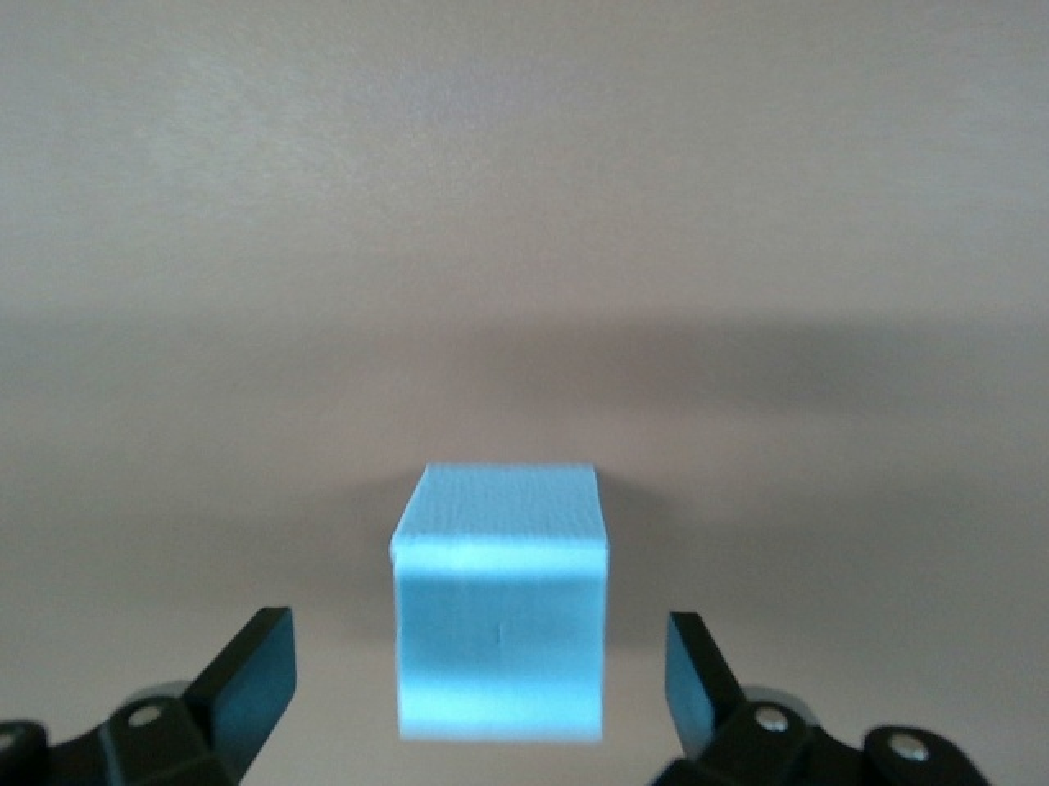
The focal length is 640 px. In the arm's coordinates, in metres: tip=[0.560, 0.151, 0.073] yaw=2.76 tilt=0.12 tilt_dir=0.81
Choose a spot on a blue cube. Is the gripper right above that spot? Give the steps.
Blue cube: at (500, 623)
Spot straight below the gripper: (486, 626)
Offset right in the picture ≈ 0.004 m
Offset up in the picture ≈ 0.001 m
Picture right, in the arm's axes = (cos(yaw), sin(yaw)) = (cos(2.76), sin(2.76)) = (-0.928, 0.372)
Picture up, in the arm's axes = (-sin(yaw), cos(yaw)) = (-0.372, -0.928)
Move = offset right · picture right + offset up · picture up = 0.004 · (-0.928, 0.372) + 0.001 · (-0.372, -0.928) = (-0.004, 0.001) m
Target = tip + move = (0.560, 0.151) + (-0.004, 0.001) = (0.556, 0.152) m
Distance to move = √((-0.004)² + 0.001²) = 0.004 m
Lined up (within 0.02 m)? 0.004 < 0.02, so yes
